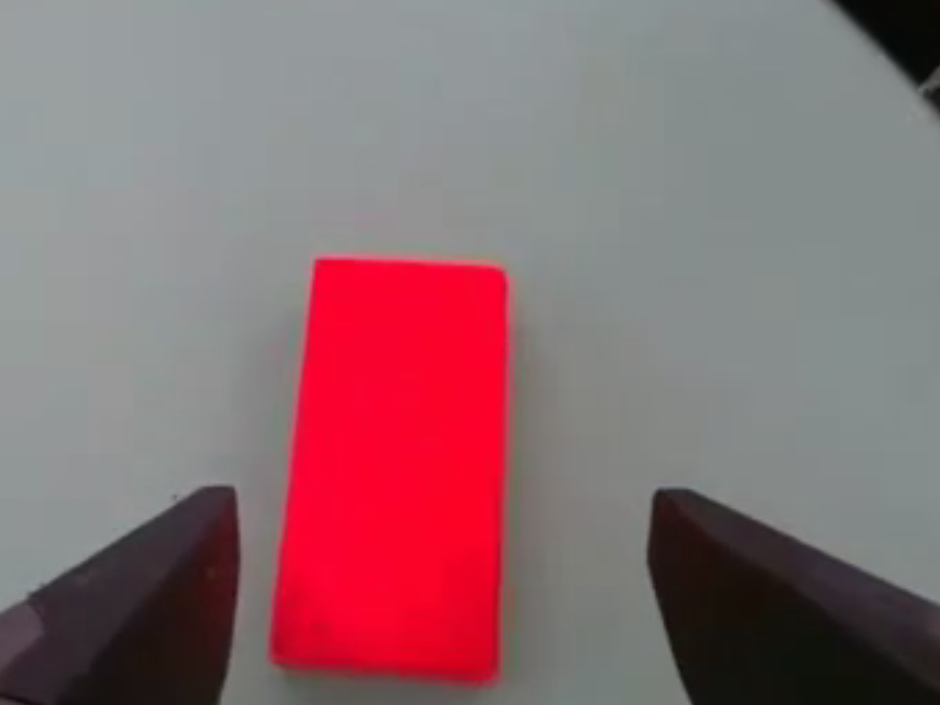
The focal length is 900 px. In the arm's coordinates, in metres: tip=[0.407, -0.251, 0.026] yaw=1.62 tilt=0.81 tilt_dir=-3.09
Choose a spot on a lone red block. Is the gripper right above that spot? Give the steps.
Lone red block: at (396, 465)
Going straight down, the gripper lands at: (434, 578)
Gap right in the picture ≈ -0.005 m
Gap up in the picture ≈ 0.016 m
Picture right, in the arm's axes = (cos(yaw), sin(yaw)) = (cos(1.62), sin(1.62)) = (-0.049, 0.999)
Picture up, in the arm's axes = (-sin(yaw), cos(yaw)) = (-0.999, -0.049)
Move = gap right × picture right + gap up × picture up = -0.005 × (-0.049, 0.999) + 0.016 × (-0.999, -0.049) = (-0.016, -0.006) m
Goal = tip + move = (0.407, -0.251) + (-0.016, -0.006) = (0.391, -0.257) m
Distance to move = √((-0.016)² + (-0.006)²) = 0.017 m
Lined up (within 0.02 m)? 0.017 < 0.02, so yes
